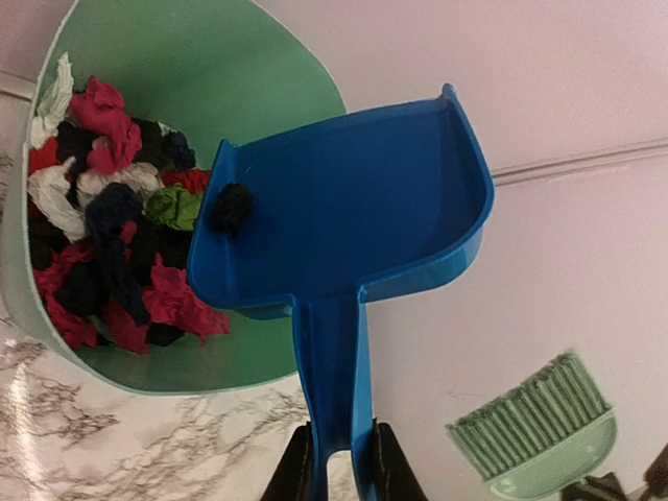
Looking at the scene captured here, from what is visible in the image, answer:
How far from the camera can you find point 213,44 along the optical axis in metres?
0.195

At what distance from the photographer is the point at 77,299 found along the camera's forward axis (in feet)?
0.596

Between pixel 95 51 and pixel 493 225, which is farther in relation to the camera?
pixel 493 225

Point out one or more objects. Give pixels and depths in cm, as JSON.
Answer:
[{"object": "blue dustpan", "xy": [355, 199], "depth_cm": 14.1}, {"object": "green bin", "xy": [210, 63], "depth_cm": 21.2}]

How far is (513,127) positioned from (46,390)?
69.9 centimetres

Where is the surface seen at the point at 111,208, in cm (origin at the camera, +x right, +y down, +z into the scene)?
(-14.4, -3.1, 18.8)

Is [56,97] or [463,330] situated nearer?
[56,97]

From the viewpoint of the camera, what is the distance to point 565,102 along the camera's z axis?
41.7 centimetres

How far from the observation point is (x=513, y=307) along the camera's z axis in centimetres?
66.5

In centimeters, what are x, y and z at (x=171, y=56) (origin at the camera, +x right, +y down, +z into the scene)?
(-11.4, -13.6, 19.3)

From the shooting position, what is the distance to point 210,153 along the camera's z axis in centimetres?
30.7

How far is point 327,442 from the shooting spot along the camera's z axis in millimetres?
80

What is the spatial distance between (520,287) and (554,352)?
0.154 m

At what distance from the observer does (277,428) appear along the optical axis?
19.19 inches

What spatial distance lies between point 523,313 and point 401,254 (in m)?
0.644

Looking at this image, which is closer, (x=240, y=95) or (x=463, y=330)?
(x=240, y=95)

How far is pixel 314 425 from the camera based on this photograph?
0.282 ft

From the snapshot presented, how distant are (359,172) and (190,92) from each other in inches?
7.07
